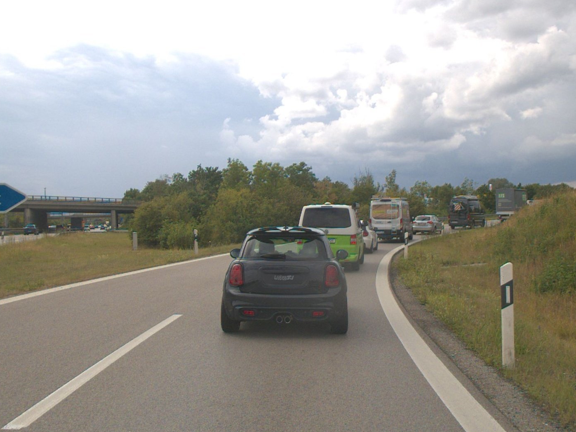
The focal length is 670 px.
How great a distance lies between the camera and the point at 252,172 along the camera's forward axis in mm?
68367

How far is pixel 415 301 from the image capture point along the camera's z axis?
43.1 ft

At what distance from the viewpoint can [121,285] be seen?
50.9 feet

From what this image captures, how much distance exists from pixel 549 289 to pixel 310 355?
30.7ft

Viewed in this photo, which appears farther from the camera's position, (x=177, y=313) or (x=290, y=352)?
(x=177, y=313)

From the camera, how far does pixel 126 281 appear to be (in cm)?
1634

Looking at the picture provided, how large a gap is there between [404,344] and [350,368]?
1.57 m

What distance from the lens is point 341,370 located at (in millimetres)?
8133

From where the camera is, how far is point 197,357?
7.53m

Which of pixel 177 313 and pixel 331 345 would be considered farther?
pixel 177 313

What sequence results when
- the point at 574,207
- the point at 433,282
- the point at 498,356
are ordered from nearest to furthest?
1. the point at 498,356
2. the point at 433,282
3. the point at 574,207

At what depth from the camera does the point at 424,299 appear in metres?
12.9

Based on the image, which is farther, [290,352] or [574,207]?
[574,207]

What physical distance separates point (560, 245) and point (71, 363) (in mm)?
15341

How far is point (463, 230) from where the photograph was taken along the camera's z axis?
51621 millimetres

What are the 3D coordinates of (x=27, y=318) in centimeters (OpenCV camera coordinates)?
(-403, 151, 1023)

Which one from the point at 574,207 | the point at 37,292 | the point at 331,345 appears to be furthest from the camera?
the point at 574,207

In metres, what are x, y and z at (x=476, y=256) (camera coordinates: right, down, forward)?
(6.82, 1.40, 24.16)

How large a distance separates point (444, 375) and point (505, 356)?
42.1 inches

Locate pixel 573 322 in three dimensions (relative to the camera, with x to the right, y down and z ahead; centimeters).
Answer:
(499, 178, 1172)

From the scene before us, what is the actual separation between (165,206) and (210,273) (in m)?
37.9

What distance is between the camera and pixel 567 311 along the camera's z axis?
13.0 m

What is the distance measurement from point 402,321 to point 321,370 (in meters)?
3.57
